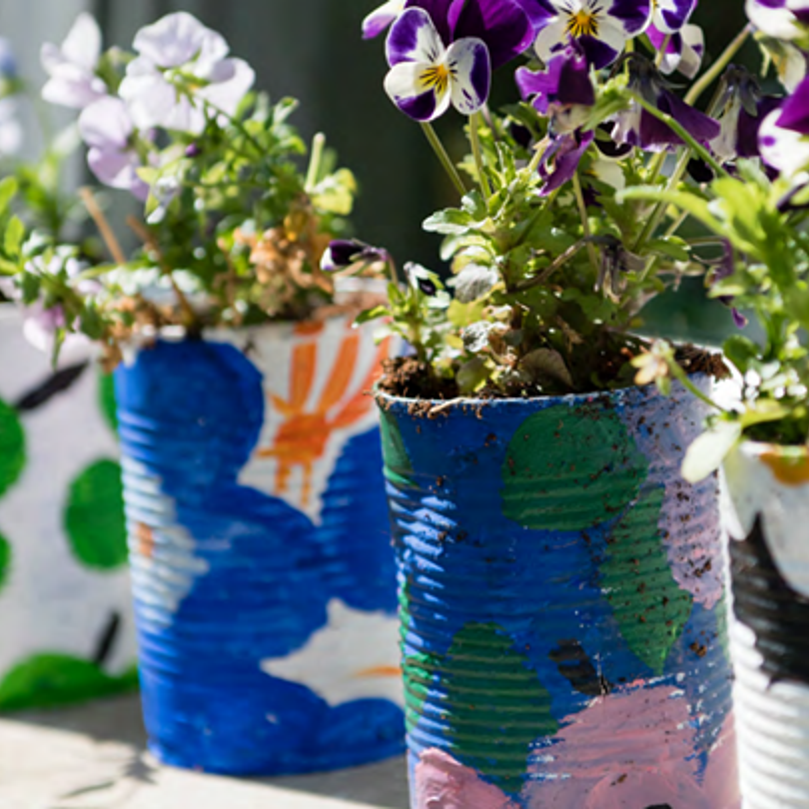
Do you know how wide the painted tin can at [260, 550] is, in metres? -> 0.062 m
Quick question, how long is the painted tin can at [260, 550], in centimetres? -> 10.9 cm
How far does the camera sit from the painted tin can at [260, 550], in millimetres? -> 585 mm
